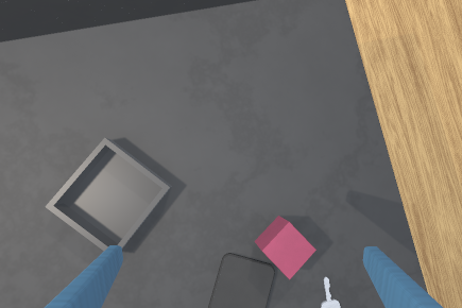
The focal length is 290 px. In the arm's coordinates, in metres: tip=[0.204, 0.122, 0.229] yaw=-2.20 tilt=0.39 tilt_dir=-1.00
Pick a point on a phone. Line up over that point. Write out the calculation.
Phone: pixel (238, 300)
Spot straight below the gripper: (212, 197)
Gap right in the image ≈ 0.032 m
Gap up in the image ≈ -0.127 m
Image right, in the arm's axes = (cos(yaw), sin(yaw)) = (cos(-2.20), sin(-2.20)) = (-0.589, -0.808)
Image up, in the arm's axes = (-sin(yaw), cos(yaw)) = (0.808, -0.589)
Move = gap right × image right + gap up × image up = 0.032 × (-0.589, -0.808) + (-0.127) × (0.808, -0.589) = (-0.121, 0.049) m
New position = tip + move = (0.204, 0.122) + (-0.121, 0.049) = (0.083, 0.171) m
Distance to move = √((-0.121)² + 0.049²) = 0.131 m
Lined up already (within 0.02 m)? 0.131 ≥ 0.02, so no
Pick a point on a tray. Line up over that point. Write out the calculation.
Tray: pixel (108, 195)
Spot straight below the gripper: (212, 197)
Gap right in the image ≈ -0.131 m
Gap up in the image ≈ 0.005 m
Image right, in the arm's axes = (cos(yaw), sin(yaw)) = (cos(-2.20), sin(-2.20)) = (-0.589, -0.808)
Image up, in the arm's axes = (-sin(yaw), cos(yaw)) = (0.808, -0.589)
Move = gap right × image right + gap up × image up = -0.131 × (-0.589, -0.808) + 0.005 × (0.808, -0.589) = (0.081, 0.103) m
New position = tip + move = (0.204, 0.122) + (0.081, 0.103) = (0.285, 0.225) m
Distance to move = √(0.081² + 0.103²) = 0.131 m
Lined up already (within 0.02 m)? 0.131 ≥ 0.02, so no
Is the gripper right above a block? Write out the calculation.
Block: pixel (284, 247)
Spot straight below the gripper: (212, 197)
Gap right in the image ≈ 0.083 m
Gap up in the image ≈ -0.055 m
Image right, in the arm's axes = (cos(yaw), sin(yaw)) = (cos(-2.20), sin(-2.20)) = (-0.589, -0.808)
Image up, in the arm's axes = (-sin(yaw), cos(yaw)) = (0.808, -0.589)
Move = gap right × image right + gap up × image up = 0.083 × (-0.589, -0.808) + (-0.055) × (0.808, -0.589) = (-0.093, -0.035) m
New position = tip + move = (0.204, 0.122) + (-0.093, -0.035) = (0.111, 0.087) m
Distance to move = √((-0.093)² + (-0.035)²) = 0.099 m
Lined up (within 0.02 m)? 0.099 ≥ 0.02, so no
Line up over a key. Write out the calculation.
Key: pixel (329, 306)
Spot straight below the gripper: (212, 197)
Gap right in the image ≈ 0.155 m
Gap up in the image ≈ -0.145 m
Image right, in the arm's axes = (cos(yaw), sin(yaw)) = (cos(-2.20), sin(-2.20)) = (-0.589, -0.808)
Image up, in the arm's axes = (-sin(yaw), cos(yaw)) = (0.808, -0.589)
Move = gap right × image right + gap up × image up = 0.155 × (-0.589, -0.808) + (-0.145) × (0.808, -0.589) = (-0.208, -0.040) m
New position = tip + move = (0.204, 0.122) + (-0.208, -0.040) = (-0.004, 0.082) m
Distance to move = √((-0.208)² + (-0.040)²) = 0.212 m
Lined up already (within 0.02 m)? 0.212 ≥ 0.02, so no
